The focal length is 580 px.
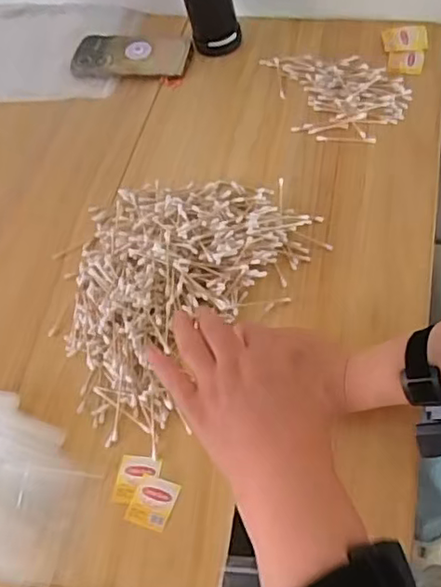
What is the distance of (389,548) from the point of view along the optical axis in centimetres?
32.9

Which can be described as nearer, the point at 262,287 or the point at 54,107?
the point at 262,287

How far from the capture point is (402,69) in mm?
731

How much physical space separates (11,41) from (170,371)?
2.145 ft

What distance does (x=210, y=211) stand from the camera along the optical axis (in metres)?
0.64

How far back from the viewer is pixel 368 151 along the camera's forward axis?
681mm

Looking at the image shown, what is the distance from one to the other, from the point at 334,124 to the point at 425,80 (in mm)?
140

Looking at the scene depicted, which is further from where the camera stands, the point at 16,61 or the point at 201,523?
the point at 16,61

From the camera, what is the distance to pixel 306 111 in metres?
0.73

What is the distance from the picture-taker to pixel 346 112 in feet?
2.32

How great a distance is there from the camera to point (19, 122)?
826mm

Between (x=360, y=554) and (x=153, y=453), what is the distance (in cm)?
30.2

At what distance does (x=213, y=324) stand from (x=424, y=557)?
1.946 ft

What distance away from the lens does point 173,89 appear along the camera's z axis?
31.73 inches

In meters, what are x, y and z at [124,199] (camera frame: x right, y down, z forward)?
(-0.106, -0.109, 0.709)

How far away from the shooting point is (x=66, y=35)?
855mm

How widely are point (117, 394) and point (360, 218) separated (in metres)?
0.32

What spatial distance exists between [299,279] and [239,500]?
0.32 metres

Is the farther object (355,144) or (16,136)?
(16,136)

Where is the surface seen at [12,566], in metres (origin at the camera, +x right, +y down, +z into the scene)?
(-0.169, 0.230, 0.519)

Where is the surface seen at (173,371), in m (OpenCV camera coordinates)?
(-0.028, 0.053, 0.395)

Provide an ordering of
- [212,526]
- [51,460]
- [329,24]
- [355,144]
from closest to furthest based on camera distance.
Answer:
[212,526] < [51,460] < [355,144] < [329,24]

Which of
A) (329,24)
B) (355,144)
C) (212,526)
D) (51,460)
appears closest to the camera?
(212,526)
